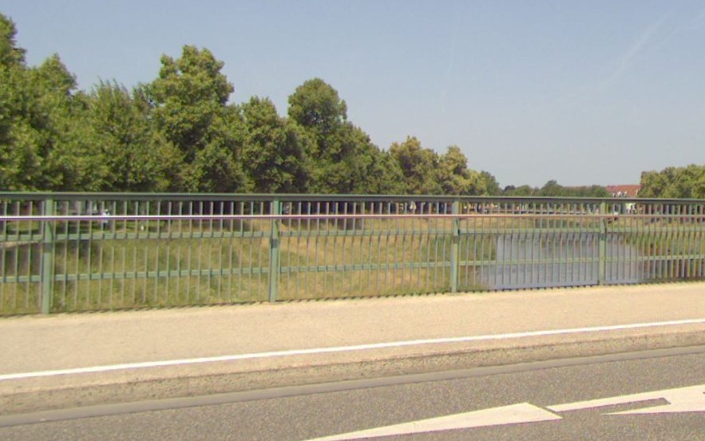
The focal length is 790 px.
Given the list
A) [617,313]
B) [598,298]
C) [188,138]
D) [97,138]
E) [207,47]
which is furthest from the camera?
[207,47]

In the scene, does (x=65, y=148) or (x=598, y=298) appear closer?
(x=598, y=298)

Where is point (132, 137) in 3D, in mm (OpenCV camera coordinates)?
(-12826, -4808, 48846)

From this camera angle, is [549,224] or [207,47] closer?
[549,224]

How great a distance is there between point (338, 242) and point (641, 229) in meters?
4.92

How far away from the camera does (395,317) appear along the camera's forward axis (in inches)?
338

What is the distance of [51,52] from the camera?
66611 millimetres

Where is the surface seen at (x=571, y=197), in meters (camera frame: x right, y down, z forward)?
(3.33, -0.33, 11.63)

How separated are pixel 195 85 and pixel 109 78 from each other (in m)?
19.6

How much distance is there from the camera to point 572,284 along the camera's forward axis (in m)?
11.1

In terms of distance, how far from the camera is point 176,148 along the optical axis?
6728cm

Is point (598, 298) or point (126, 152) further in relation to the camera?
point (126, 152)

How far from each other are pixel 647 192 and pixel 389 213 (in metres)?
4.41

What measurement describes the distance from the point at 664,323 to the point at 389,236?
3.75 meters

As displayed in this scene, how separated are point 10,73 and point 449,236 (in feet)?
93.7

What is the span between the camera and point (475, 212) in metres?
10.8

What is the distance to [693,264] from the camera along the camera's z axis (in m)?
12.1

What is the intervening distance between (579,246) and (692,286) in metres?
1.73

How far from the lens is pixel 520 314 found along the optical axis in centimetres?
861

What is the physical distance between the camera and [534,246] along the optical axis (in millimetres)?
11173

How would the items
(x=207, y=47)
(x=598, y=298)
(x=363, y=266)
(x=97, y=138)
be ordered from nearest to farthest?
1. (x=598, y=298)
2. (x=363, y=266)
3. (x=97, y=138)
4. (x=207, y=47)

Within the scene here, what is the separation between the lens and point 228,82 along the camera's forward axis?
7846 cm

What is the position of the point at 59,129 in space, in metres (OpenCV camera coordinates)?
(-12.30, -3.79, 35.57)
